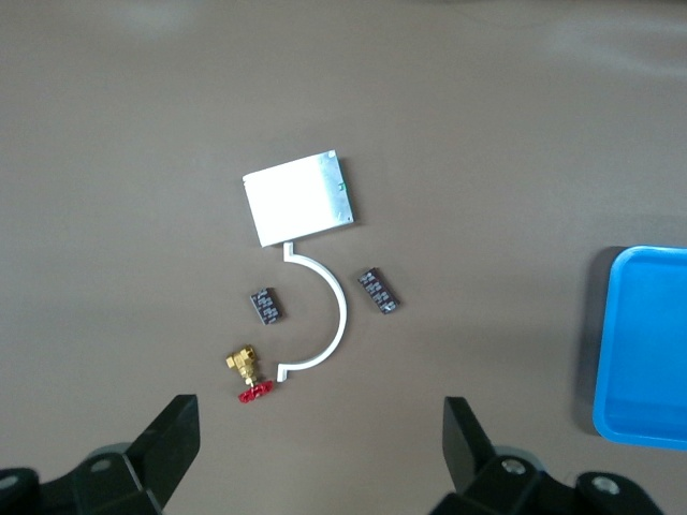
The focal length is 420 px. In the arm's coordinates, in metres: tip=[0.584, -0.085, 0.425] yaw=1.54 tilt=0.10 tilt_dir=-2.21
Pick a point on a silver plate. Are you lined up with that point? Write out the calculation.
Silver plate: at (296, 197)
Going straight down, the gripper lands at: (366, 296)
Gap right in the picture: about -0.087 m
Gap up in the picture: about 0.137 m
Picture right, in the arm's axes = (cos(yaw), sin(yaw)) = (cos(1.54), sin(1.54)) = (0.031, 1.000)
Picture up, in the arm's axes = (-sin(yaw), cos(yaw)) = (-1.000, 0.031)
Move = gap right * picture right + gap up * picture up = -0.087 * (0.031, 1.000) + 0.137 * (-1.000, 0.031) = (-0.140, -0.083) m
Target = tip + move = (0.584, -0.085) + (-0.140, -0.083) = (0.444, -0.168) m
Distance to move = sqrt((-0.140)^2 + (-0.083)^2) = 0.163 m
Lined up (within 0.02 m)? 0.163 >= 0.02, so no
